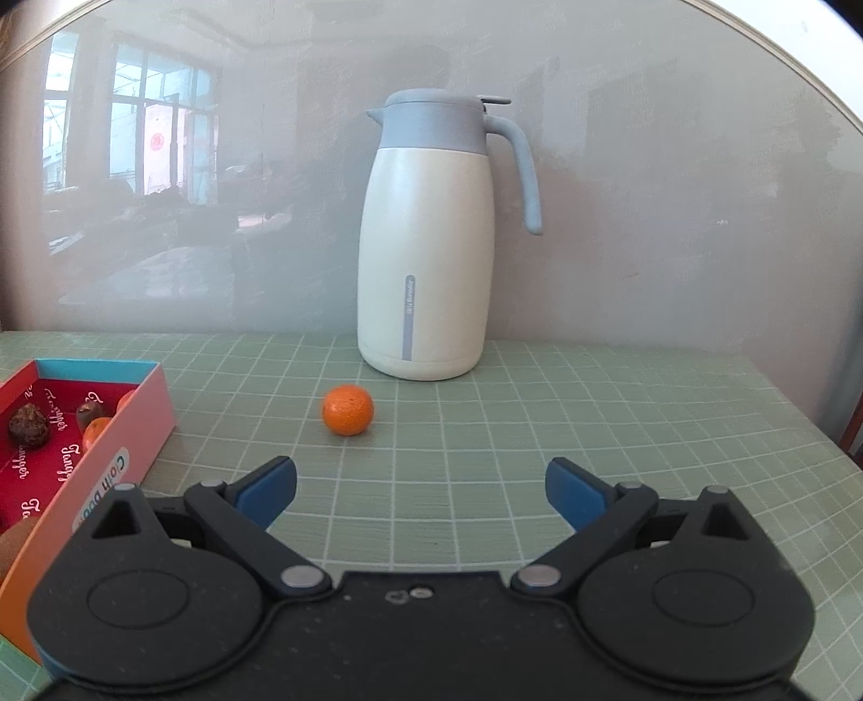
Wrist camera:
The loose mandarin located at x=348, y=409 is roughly 3.9cm across.
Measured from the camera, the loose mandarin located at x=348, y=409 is 28.6cm away.
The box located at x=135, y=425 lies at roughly 22.2cm from the camera.
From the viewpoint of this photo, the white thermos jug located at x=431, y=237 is 32.4cm away.
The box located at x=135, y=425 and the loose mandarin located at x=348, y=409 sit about 15.7cm from each other.
